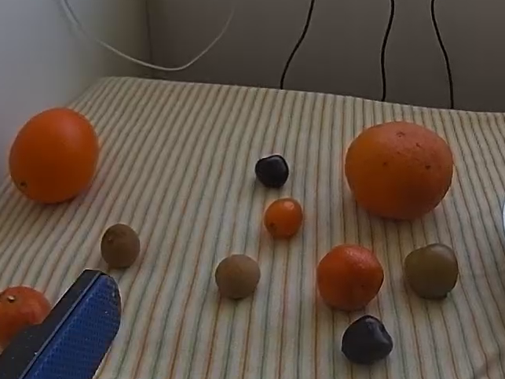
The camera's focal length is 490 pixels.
the depth move for the tiny orange fruit at 283,217 to reach the small tangerine at 16,313, relative to the camera, is closer
from the camera's view, the small tangerine at 16,313 is, relative to the dark fruit at 271,170, on the left.
the depth move for the small tangerine at 16,313 to reach the large orange at 399,170, relative to the camera, is farther
to get centred horizontally in the frame, the large orange at 399,170 needs to go left.
With respect to the dark fruit at 271,170, the greenish-brown fruit at 432,270 is positioned to the right in the frame.
The side of the image the kiwi at 238,276 must move toward to reach the large orange at 399,170 is the right.
Horizontal move in the image needed to bring the tiny orange fruit at 283,217 to the large orange at 399,170: right.
Along the image's vertical axis, the large orange at 399,170 is displaced from the greenish-brown fruit at 432,270 in this direction: up.
